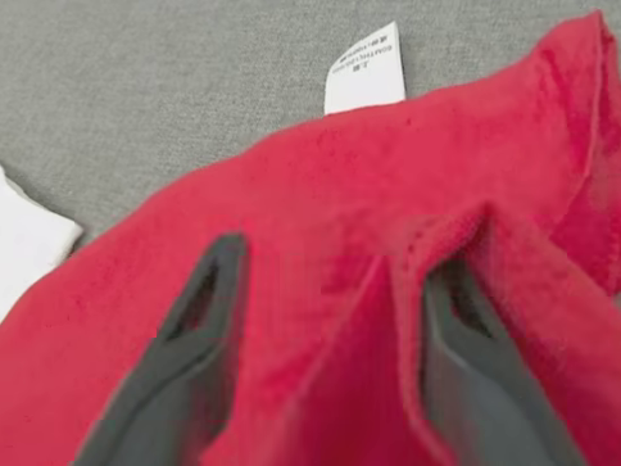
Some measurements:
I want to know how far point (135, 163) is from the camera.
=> The depth is 10.0 in.
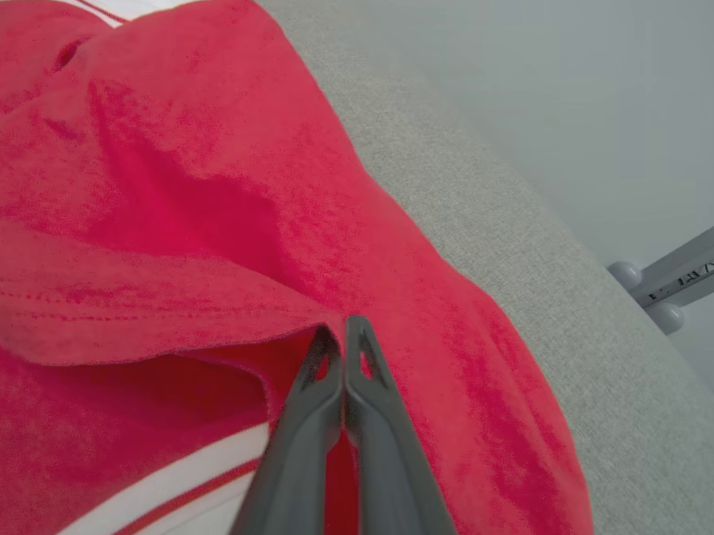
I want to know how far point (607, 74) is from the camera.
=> The depth is 16.8 in.
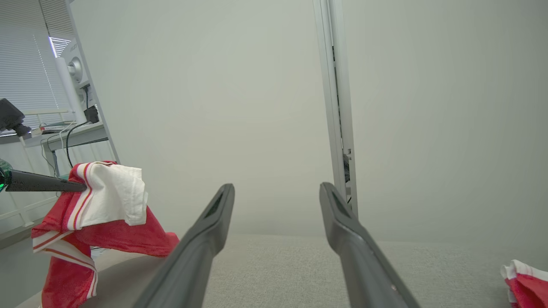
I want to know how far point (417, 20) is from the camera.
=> The depth is 19.7 in.
